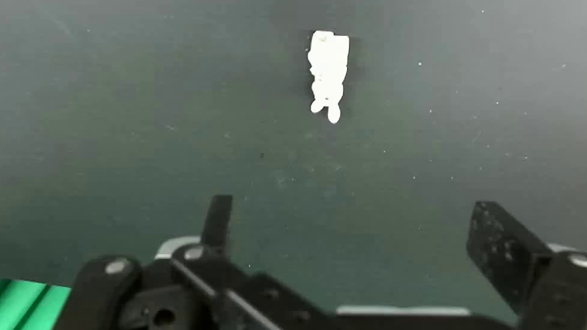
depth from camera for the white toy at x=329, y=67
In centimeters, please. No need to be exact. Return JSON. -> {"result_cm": 45}
